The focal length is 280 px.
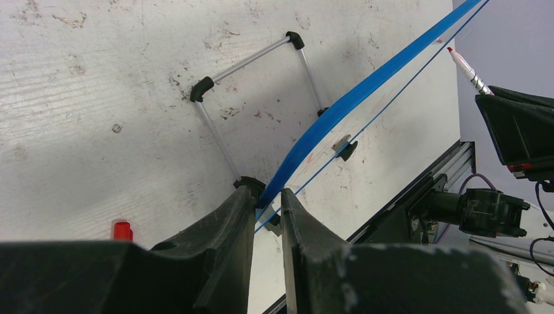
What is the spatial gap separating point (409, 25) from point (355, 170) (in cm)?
30.0

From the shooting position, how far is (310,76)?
344mm

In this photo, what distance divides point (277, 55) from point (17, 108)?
229 millimetres

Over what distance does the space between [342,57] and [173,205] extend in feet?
0.952

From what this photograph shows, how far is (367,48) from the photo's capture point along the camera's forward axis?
1.391 ft

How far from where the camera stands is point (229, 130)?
0.279 metres

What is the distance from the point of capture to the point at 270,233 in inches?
12.49

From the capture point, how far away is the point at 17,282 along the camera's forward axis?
0.102ft

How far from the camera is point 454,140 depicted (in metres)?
0.692

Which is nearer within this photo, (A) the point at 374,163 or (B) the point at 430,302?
(B) the point at 430,302

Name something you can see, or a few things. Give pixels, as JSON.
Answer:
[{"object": "wire stand", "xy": [204, 87]}]

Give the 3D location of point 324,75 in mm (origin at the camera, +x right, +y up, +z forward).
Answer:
(63, 109, 363)

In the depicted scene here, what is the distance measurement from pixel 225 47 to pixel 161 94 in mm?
79

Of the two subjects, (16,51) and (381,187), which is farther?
(381,187)

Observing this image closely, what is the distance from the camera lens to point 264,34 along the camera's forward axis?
0.298 meters

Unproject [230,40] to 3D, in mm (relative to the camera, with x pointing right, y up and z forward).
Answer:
(-44, 116, 272)

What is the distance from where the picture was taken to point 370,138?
442 mm

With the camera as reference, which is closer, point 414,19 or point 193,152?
point 193,152
